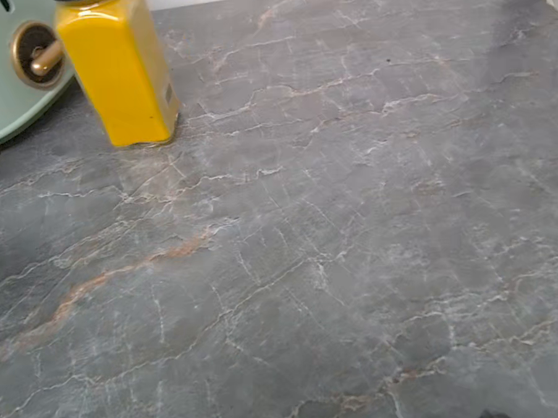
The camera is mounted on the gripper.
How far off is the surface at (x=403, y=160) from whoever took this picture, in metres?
Around 0.243 m.
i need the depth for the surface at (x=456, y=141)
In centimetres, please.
Roughly 24.8 cm from the viewpoint.
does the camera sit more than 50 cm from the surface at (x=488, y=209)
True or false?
False
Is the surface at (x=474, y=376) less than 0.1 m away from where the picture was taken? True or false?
False
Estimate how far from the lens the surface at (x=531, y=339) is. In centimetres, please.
I'd estimate 17.3 cm.
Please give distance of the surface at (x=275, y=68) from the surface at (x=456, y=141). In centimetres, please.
Roughly 14.3 cm.
